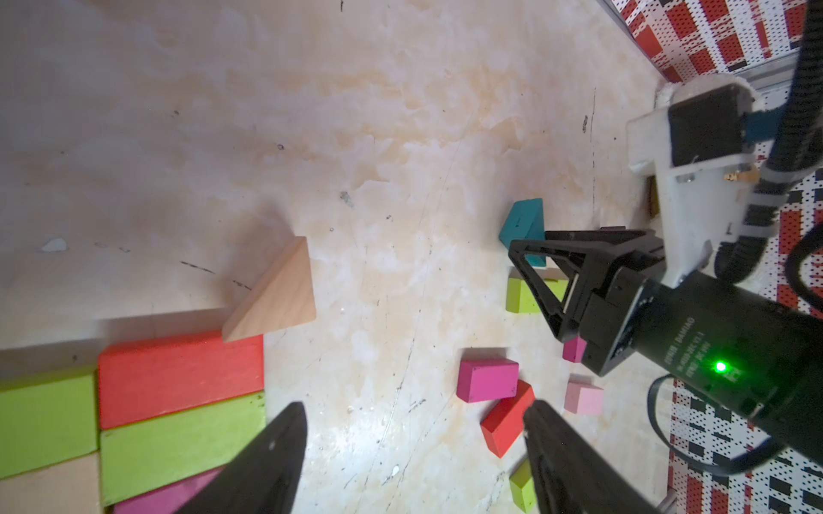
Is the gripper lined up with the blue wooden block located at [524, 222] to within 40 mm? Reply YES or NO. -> NO.
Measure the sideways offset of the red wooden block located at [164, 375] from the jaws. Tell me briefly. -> 110 mm left, more or less.
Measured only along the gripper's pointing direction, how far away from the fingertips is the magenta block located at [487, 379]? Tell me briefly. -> Around 109 mm to go.
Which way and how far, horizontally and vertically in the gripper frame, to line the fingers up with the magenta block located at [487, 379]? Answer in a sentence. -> Shift 59 mm right and 109 mm down.
